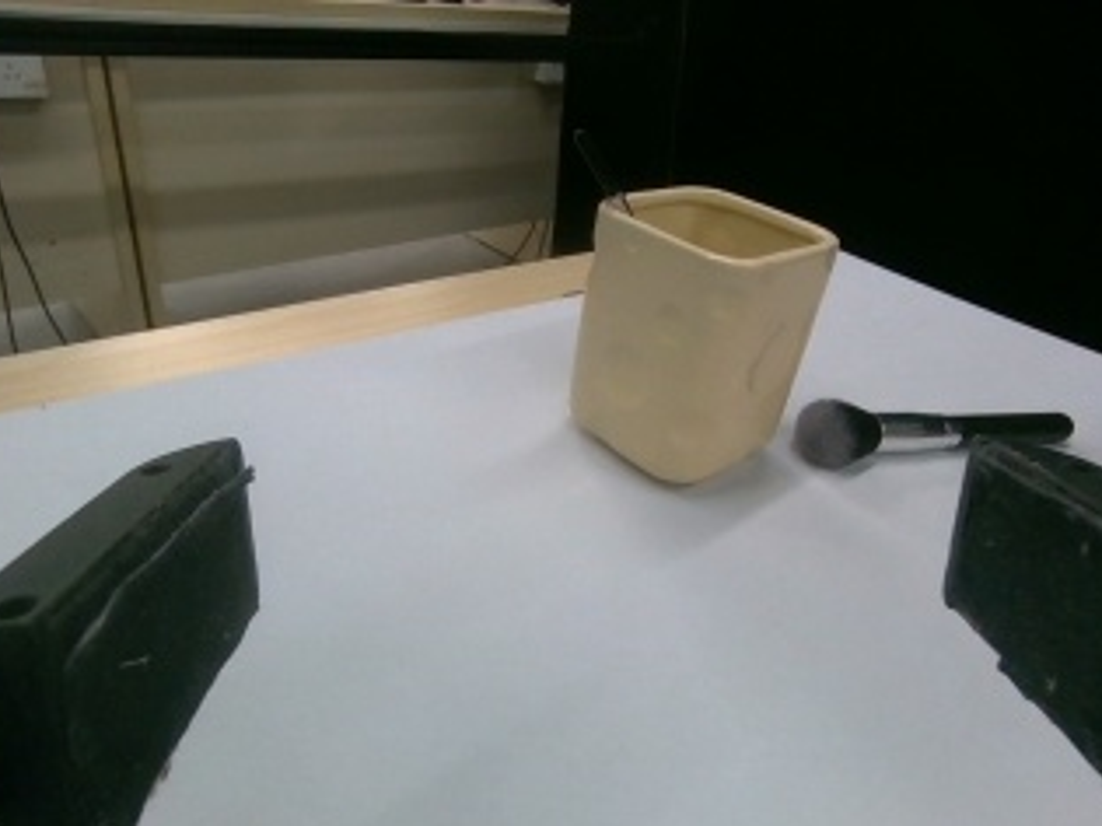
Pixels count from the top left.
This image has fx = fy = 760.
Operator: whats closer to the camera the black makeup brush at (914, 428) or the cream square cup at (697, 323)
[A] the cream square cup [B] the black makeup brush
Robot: [A] the cream square cup
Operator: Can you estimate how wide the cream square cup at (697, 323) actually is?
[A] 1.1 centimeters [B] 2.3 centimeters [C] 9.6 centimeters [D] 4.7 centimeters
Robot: [C] 9.6 centimeters
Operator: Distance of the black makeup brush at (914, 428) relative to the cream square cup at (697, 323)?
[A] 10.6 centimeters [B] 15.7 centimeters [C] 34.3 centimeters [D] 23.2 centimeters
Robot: [B] 15.7 centimeters
